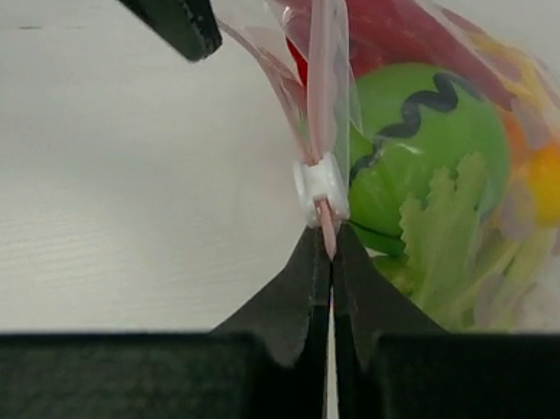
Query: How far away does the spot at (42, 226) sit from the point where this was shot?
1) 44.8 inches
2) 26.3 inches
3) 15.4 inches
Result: 3) 15.4 inches
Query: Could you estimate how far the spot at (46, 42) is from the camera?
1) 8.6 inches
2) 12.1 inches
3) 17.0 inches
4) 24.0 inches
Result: 3) 17.0 inches
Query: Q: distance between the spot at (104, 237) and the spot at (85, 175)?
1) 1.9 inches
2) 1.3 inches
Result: 1) 1.9 inches
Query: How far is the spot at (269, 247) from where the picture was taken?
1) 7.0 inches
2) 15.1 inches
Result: 2) 15.1 inches
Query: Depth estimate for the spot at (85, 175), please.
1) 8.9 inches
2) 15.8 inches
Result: 2) 15.8 inches
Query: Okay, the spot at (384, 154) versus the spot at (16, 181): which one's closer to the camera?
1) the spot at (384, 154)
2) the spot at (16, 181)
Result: 1) the spot at (384, 154)
